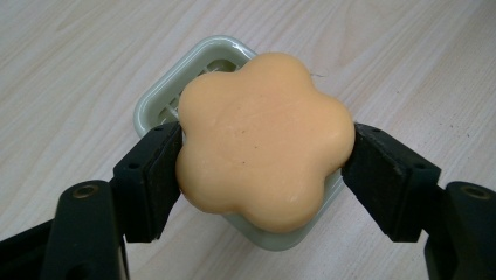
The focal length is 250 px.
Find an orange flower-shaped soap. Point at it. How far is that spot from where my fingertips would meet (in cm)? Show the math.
Where the fingertips would meet: at (270, 144), depth ~ 11.2 cm
Orange flower-shaped soap: at (269, 131), depth ~ 8.0 cm
Ahead = object depth - fingertip depth = 8.0 - 11.2 = -3.2 cm
Right of the fingertips ~ -0.3 cm
Down from the fingertips ~ -0.5 cm
Straight-line distance = sqrt(ahead**2 + right**2 + down**2) = sqrt((-3.2)**2 + (-0.3)**2 + (-0.5)**2) = 3.3 cm
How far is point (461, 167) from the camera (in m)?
0.172
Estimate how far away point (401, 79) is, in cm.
18.9
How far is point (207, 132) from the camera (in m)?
0.081
